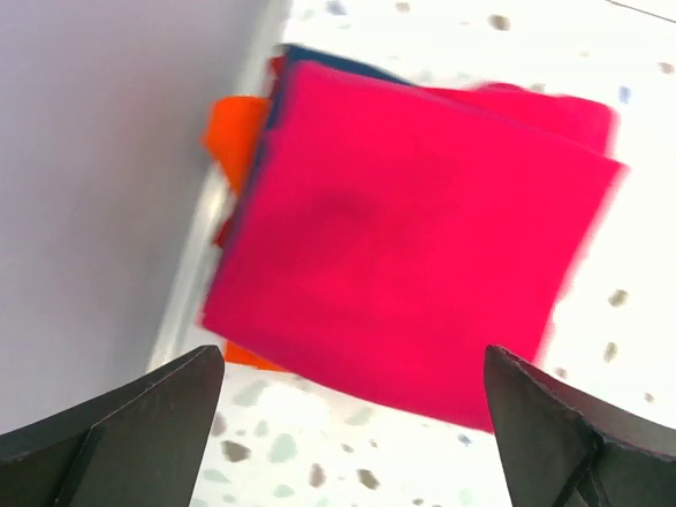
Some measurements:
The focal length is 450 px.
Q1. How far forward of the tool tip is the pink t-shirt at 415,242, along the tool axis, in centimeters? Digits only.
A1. 12.4

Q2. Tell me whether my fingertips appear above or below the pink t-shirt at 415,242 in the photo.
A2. below

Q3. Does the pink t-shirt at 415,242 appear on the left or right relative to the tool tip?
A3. right

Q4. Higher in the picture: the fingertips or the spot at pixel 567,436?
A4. the fingertips

